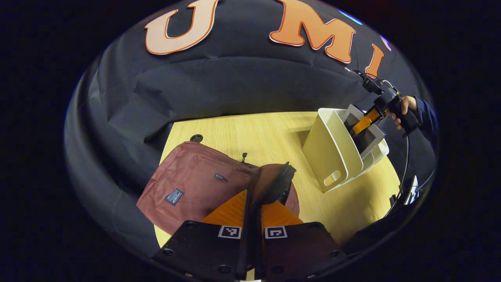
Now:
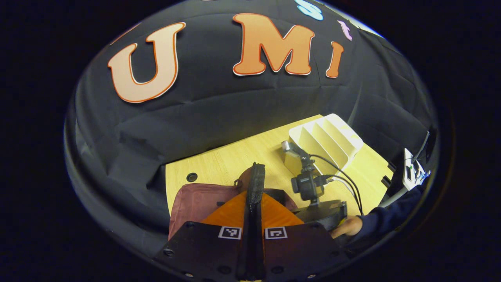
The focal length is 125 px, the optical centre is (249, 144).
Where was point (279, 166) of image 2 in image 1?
[295, 148]
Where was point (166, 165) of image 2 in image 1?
[175, 123]
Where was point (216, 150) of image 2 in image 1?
[232, 118]
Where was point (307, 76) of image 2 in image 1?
[346, 65]
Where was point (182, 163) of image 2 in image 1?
[192, 123]
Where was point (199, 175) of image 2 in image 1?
[204, 138]
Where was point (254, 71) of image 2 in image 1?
[291, 42]
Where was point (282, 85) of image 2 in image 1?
[318, 65]
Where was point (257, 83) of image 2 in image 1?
[292, 55]
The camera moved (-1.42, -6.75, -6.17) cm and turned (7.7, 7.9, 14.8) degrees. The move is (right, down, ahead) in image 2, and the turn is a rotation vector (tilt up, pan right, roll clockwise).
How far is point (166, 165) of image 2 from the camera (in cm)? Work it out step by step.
Same point in image 1: (175, 123)
Lens distortion: too large to triangulate
Estimated depth ≈ 58.0 cm
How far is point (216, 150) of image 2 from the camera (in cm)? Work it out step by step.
Same point in image 1: (232, 118)
Lens distortion: small
With the camera's turn undone = (232, 118) rotated by (-7.7, -7.9, -14.8) degrees = (211, 142)
Parallax in y = 142 − 150 = -8 px, too small to triangulate
Estimated depth ≈ 66.0 cm
